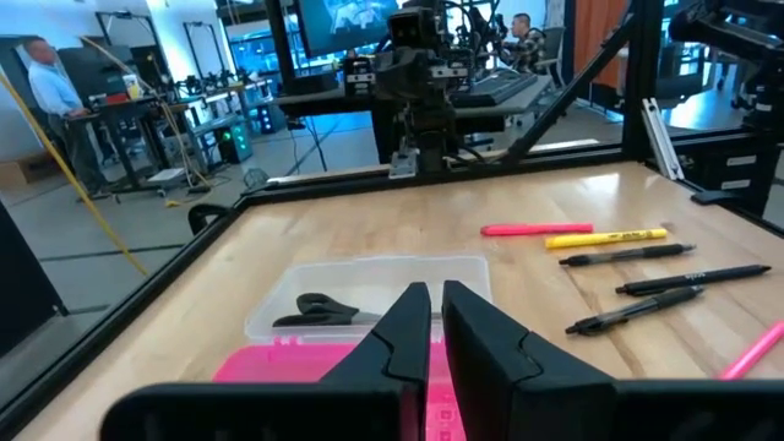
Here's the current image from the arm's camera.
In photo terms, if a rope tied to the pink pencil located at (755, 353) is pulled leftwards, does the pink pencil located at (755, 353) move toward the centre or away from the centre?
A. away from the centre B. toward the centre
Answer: B
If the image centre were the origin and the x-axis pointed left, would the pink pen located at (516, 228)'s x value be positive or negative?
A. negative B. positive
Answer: A
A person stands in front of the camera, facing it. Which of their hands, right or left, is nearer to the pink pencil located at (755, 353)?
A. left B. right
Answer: A
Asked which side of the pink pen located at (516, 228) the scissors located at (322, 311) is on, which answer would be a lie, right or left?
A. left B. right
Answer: B
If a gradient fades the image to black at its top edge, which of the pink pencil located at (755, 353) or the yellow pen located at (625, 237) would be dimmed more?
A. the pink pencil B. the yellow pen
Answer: B
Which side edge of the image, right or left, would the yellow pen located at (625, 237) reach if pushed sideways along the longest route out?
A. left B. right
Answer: A
